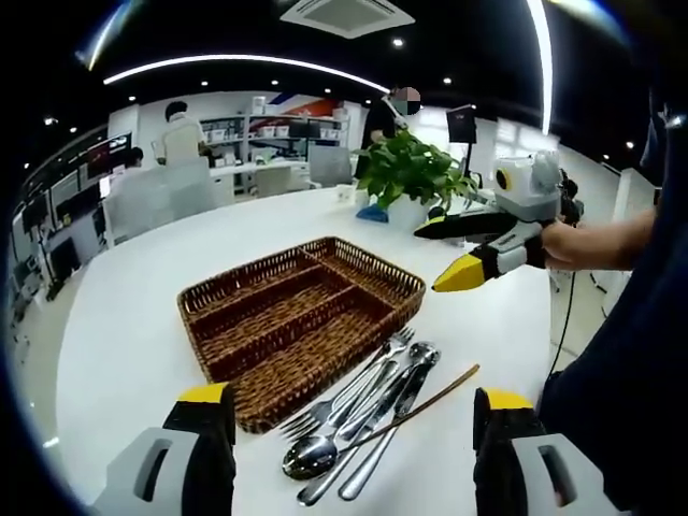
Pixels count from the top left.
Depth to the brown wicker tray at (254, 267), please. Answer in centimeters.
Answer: 38.0 centimeters
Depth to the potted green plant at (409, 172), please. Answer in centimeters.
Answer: 56.2 centimeters
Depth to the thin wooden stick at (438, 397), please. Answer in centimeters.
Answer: 24.7 centimeters
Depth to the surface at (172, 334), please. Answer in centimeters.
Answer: 26.7 centimeters
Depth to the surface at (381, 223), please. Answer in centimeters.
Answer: 76.5 centimeters
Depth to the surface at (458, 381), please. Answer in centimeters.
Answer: 26.8 centimeters
